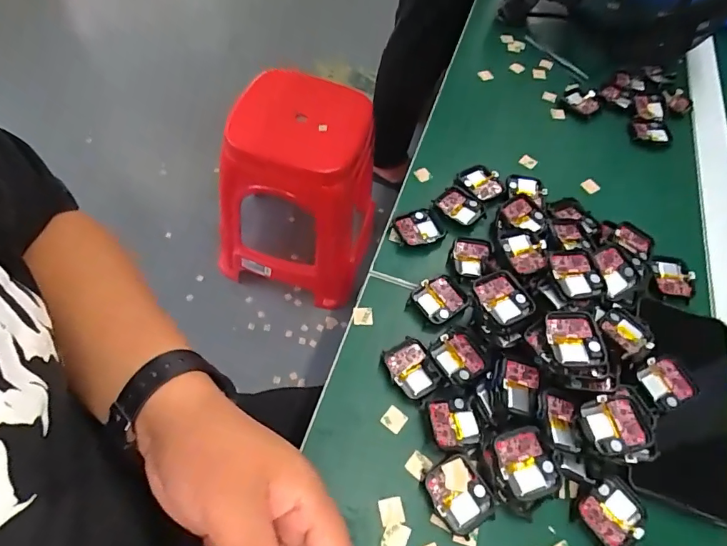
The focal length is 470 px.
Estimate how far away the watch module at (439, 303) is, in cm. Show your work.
Edge pixels: (423, 280), (454, 316)
True size ≈ 4.0 cm
Apparent size = sqrt((454 - 423)^2 + (316 - 280)^2) = 48 px
Distance from the camera = focal length * true size / apparent size = 470 * 4.0 / 48 = 39.2 cm
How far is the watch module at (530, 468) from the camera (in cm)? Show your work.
Edge pixels: (506, 431), (540, 499)
True size ≈ 4.9 cm
Apparent size = sqrt((540 - 506)^2 + (499 - 431)^2) = 76 px
Distance from the camera = focal length * true size / apparent size = 470 * 4.9 / 76 = 30.3 cm
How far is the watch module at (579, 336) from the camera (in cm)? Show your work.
Edge pixels: (546, 339), (602, 339)
True size ≈ 4.0 cm
Apparent size = 602 - 546 = 56 px
Distance from the camera = focal length * true size / apparent size = 470 * 4.0 / 56 = 33.6 cm
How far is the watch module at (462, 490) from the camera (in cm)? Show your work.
Edge pixels: (435, 465), (480, 525)
True size ≈ 5.0 cm
Apparent size = sqrt((480 - 435)^2 + (525 - 465)^2) = 75 px
Distance from the camera = focal length * true size / apparent size = 470 * 5.0 / 75 = 31.3 cm
